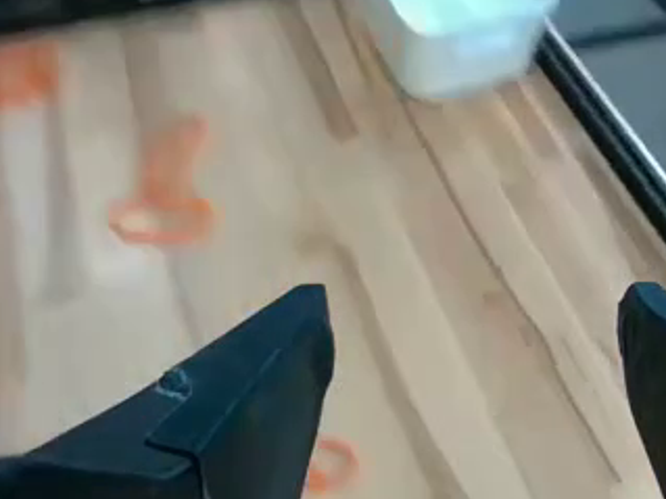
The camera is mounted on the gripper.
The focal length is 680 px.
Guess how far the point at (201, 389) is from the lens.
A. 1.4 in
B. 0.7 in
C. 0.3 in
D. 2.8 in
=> D. 2.8 in
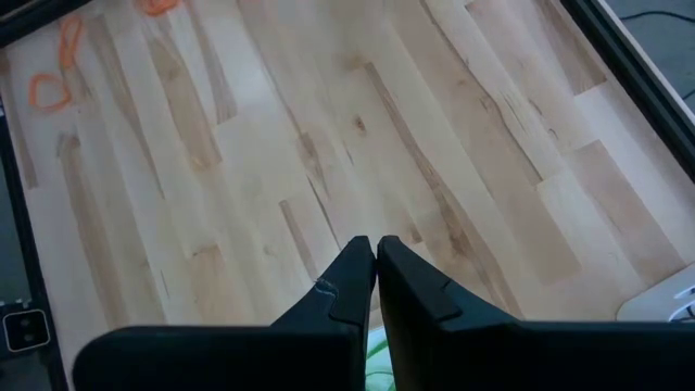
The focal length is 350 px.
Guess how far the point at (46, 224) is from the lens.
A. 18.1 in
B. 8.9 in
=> A. 18.1 in
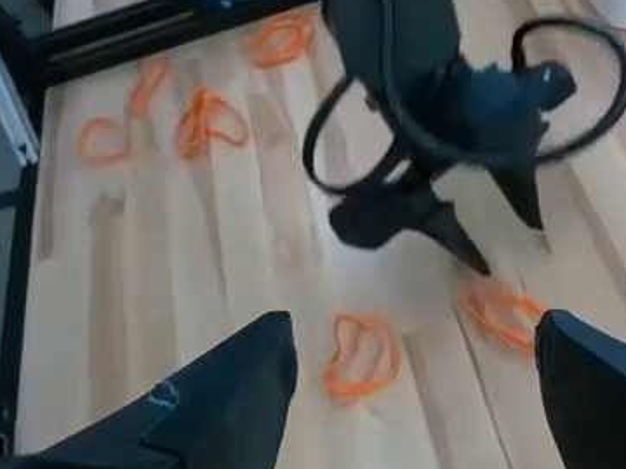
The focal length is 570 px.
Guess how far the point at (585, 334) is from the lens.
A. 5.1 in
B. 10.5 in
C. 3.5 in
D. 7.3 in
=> C. 3.5 in
